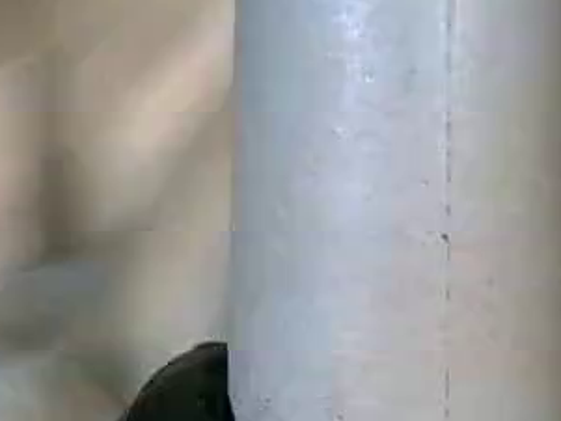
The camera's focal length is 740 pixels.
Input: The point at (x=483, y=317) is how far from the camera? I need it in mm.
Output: ~82 millimeters
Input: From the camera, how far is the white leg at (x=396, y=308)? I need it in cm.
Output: ~8.2 centimeters
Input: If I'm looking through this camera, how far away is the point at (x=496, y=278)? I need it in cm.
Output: ~8.3 centimeters
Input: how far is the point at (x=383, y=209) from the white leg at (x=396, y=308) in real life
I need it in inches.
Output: ~0.4 inches
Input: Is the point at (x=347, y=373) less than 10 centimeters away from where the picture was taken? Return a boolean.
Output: true
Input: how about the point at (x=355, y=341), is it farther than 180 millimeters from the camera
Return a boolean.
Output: false
